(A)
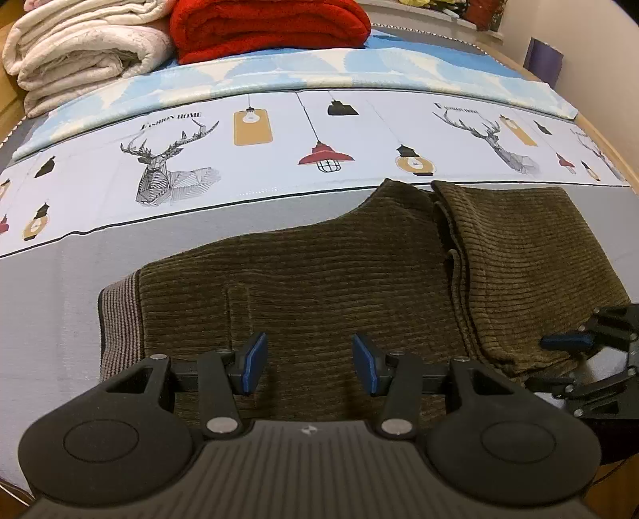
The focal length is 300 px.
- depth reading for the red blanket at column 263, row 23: 23.6 in.
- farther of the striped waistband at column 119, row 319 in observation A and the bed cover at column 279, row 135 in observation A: The bed cover.
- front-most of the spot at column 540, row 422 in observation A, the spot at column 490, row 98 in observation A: The spot at column 540, row 422 in observation A.
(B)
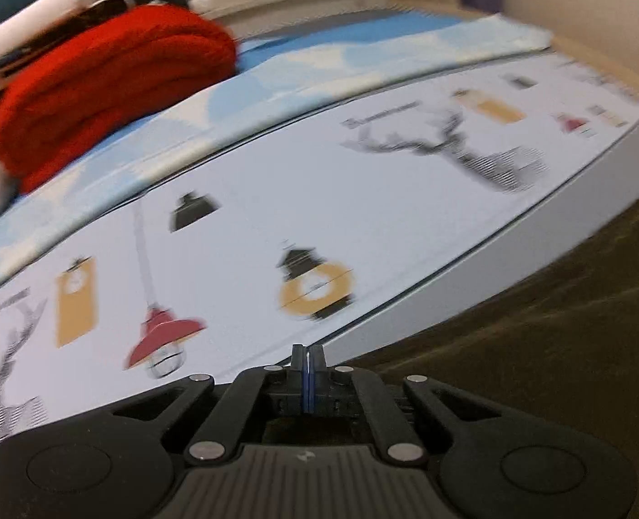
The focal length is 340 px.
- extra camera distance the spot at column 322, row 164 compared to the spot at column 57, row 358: 5.0 in.
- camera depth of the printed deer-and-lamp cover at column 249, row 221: 12.8 in.
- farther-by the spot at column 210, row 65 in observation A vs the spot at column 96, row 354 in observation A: 15.5 in.
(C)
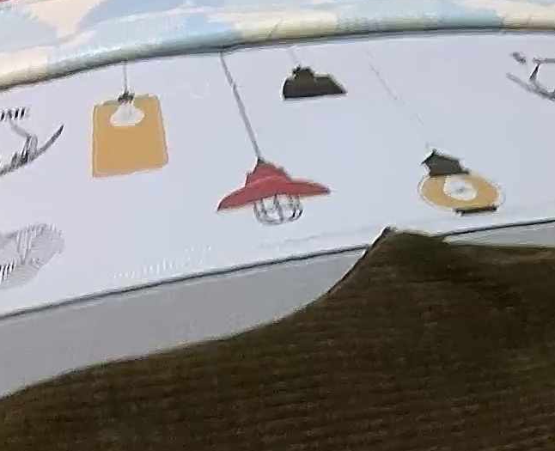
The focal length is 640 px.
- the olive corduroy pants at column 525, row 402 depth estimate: 11.7 in.
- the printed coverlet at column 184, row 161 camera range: 19.6 in.
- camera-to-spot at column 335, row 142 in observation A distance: 17.1 in.
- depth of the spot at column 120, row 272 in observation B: 12.1 in.
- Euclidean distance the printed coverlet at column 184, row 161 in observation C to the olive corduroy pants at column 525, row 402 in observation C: 12.3 in.
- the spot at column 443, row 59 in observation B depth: 22.2 in.
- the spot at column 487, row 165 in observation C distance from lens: 19.3 in.
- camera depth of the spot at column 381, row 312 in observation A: 10.0 in.
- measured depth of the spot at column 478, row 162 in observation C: 19.4 in.
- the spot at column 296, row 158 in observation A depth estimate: 16.0 in.
